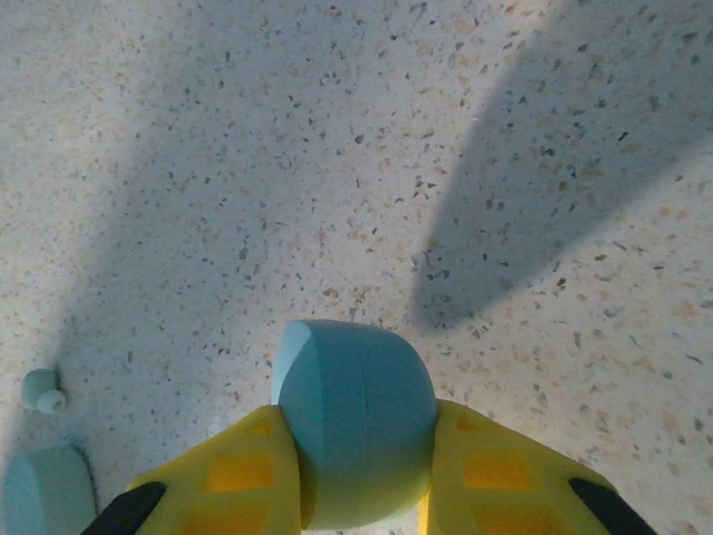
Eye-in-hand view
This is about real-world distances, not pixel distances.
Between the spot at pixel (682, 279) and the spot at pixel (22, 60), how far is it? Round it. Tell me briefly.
Around 38 cm.
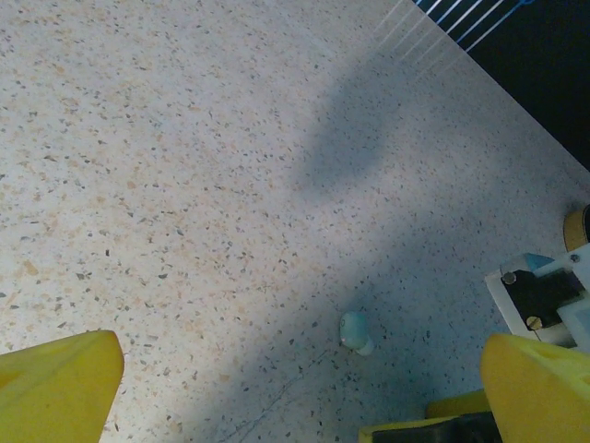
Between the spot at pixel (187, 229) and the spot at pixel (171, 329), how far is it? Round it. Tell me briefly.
Around 5 cm.
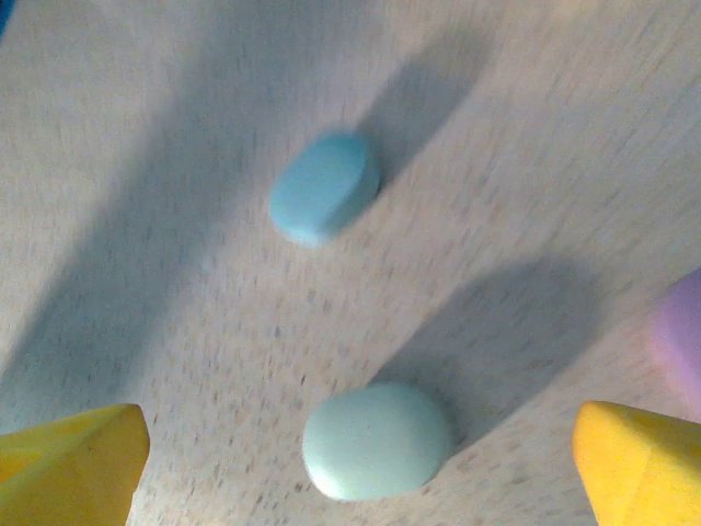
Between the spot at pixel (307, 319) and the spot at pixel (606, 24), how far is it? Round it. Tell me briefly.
Around 19 cm.
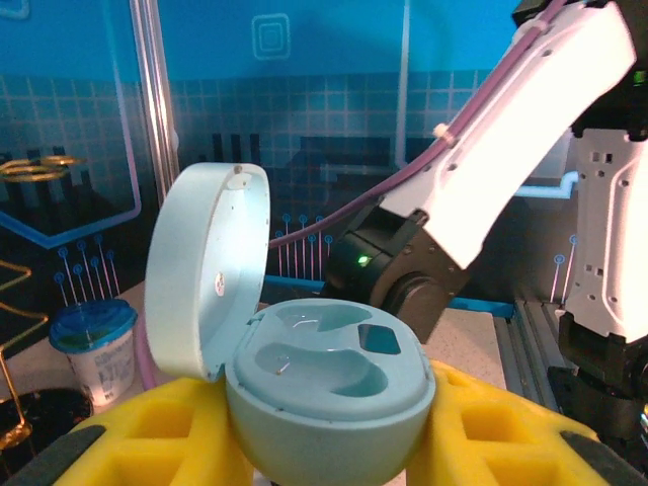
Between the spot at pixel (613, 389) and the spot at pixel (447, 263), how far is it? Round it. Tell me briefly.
Around 30 cm.
